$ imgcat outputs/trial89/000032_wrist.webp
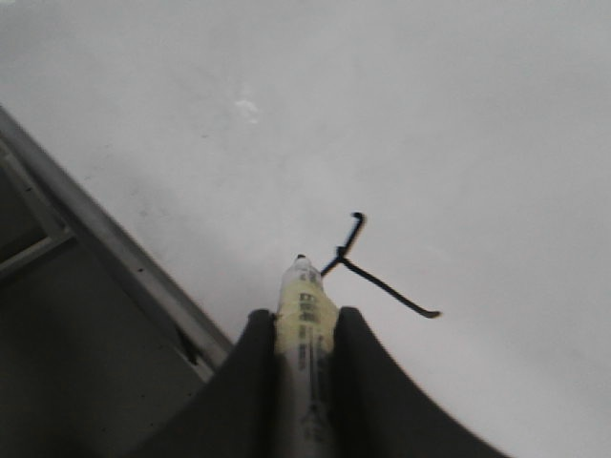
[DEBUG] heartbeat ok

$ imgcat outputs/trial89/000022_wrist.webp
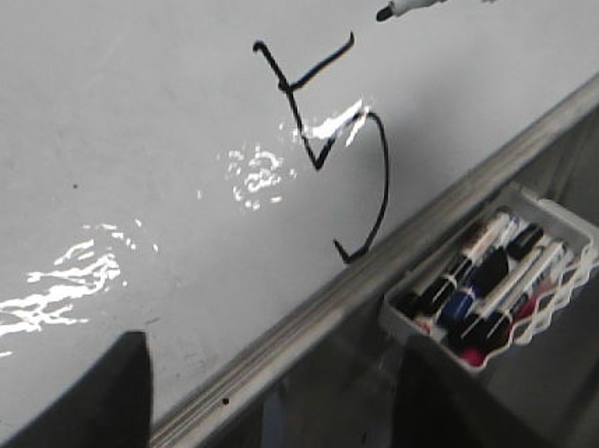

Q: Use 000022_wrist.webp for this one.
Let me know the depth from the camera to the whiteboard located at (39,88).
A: Around 26.0 cm.
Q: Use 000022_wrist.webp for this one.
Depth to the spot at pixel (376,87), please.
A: It's roughly 36.8 cm from the lens.
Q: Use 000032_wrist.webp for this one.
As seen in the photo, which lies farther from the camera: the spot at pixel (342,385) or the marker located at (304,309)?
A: That's the marker located at (304,309).
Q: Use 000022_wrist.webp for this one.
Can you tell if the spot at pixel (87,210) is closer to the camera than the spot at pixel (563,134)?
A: yep
